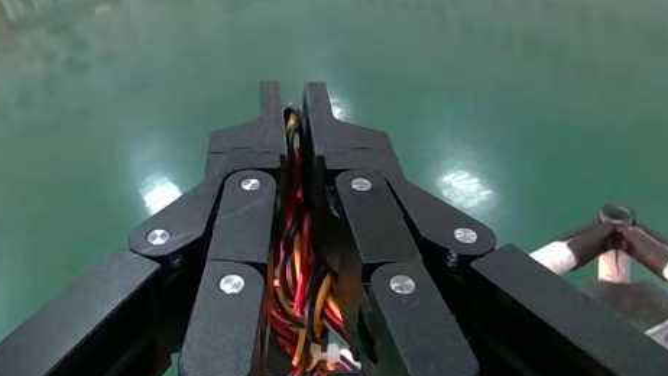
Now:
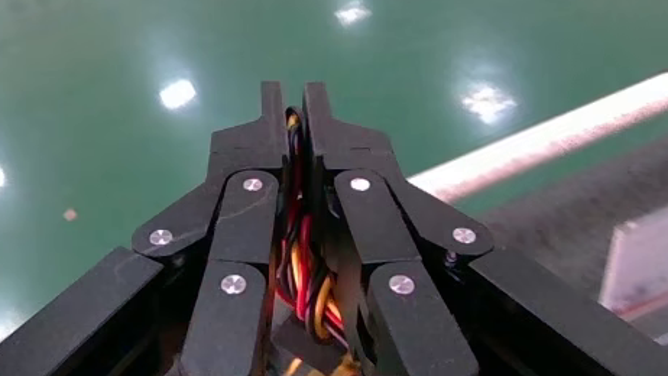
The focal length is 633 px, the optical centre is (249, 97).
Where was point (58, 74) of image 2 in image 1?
[35, 188]
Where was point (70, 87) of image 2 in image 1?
[46, 202]
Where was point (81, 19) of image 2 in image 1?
[59, 131]
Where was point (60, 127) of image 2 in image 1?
[35, 244]
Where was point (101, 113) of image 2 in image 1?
[78, 228]
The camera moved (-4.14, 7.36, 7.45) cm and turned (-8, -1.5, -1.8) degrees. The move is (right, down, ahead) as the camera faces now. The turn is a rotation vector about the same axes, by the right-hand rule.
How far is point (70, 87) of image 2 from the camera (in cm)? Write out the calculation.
Match in image 1: (46, 202)
Lens distortion: small
Corrected for the turn = (46, 202) rotated by (8, 1.5, 1.8) degrees = (65, 106)
Disparity in y = 106 - 87 = 19 px
Pixels from centre = 106 - 97 = 9 px
Depth = (focal length · move down - pixels from centre · move ahead) / disparity = (633 · 7.36 - 9 · 7.45) / 19 = (4658.88 - 67.05) / 19 = 4591.83 / 19 = 241.7 cm
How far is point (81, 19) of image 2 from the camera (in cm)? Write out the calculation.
Match in image 1: (59, 131)
Lens distortion: small
Corrected for the turn = (59, 131) rotated by (8, 1.5, 1.8) degrees = (77, 37)
Disparity in y = 37 - 19 = 18 px
Pixels from centre = 37 - 97 = -60 px
Depth = (focal length · move down - pixels from centre · move ahead) / disparity = (633 · 7.36 - (-60) · 7.45) / 18 = (4658.88 - (-447)) / 18 = 5105.88 / 18 = 283.7 cm
